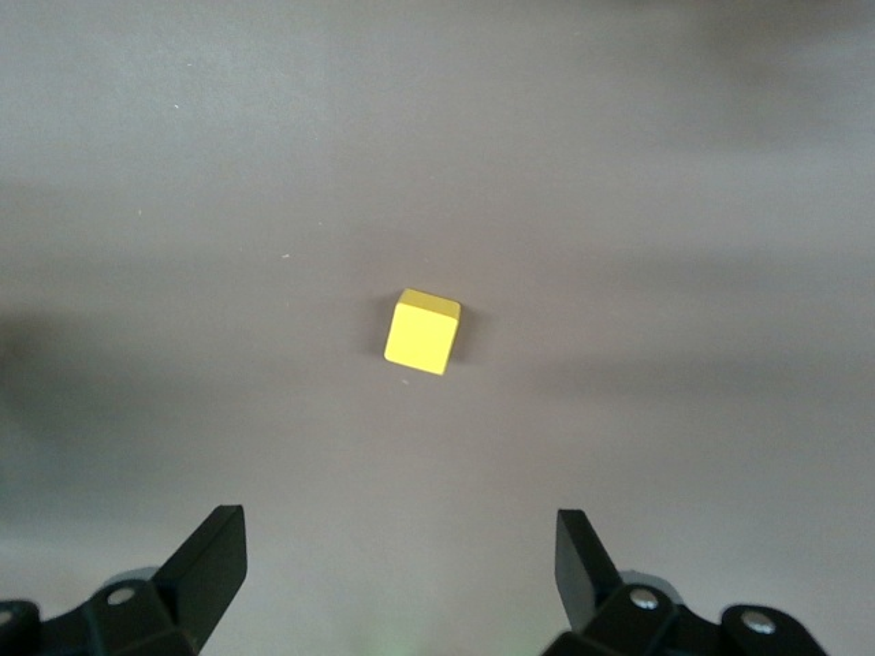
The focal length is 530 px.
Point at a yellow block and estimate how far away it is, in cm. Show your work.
Pixel: (427, 320)
Edge pixels: (413, 366), (432, 295)
Size in pixels = sqrt((432 - 413)^2 + (366 - 295)^2) = 73 px
True size: about 6.1 cm
Depth = focal length * true size / size in pixels = 530 * 6.1 / 73 = 44.3 cm
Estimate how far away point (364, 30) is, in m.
0.390
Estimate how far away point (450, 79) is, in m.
0.397
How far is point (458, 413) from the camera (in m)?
0.488
